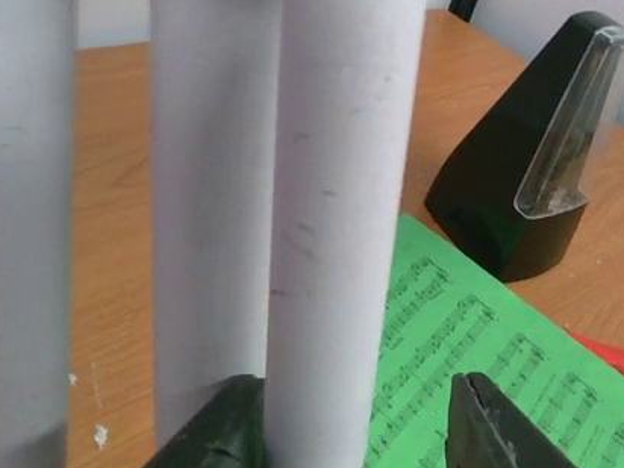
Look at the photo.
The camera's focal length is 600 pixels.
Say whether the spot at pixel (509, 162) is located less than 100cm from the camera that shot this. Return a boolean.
true
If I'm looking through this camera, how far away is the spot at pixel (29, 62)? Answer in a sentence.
The camera is 7.5cm from the spot at pixel (29, 62).
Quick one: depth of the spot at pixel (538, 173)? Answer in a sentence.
It's 42.0cm away.
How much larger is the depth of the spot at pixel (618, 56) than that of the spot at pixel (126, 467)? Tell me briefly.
Roughly 5.6cm farther from the camera.
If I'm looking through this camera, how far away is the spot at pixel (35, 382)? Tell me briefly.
Approximately 9.6cm.
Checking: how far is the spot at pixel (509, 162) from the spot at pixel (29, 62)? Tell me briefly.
approx 40.2cm
